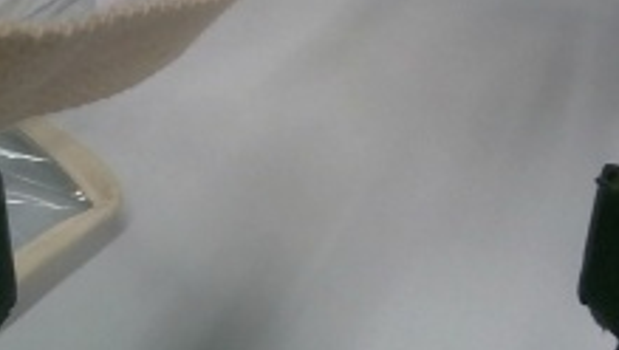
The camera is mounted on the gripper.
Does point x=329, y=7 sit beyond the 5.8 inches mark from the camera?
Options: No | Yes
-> Yes
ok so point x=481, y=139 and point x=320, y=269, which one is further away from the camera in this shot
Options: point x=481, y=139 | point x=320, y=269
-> point x=481, y=139
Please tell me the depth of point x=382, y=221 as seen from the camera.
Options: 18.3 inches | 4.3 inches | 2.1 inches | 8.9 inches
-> 8.9 inches
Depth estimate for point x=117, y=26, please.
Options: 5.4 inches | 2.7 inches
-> 2.7 inches
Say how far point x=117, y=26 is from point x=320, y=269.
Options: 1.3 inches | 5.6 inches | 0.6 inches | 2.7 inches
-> 5.6 inches
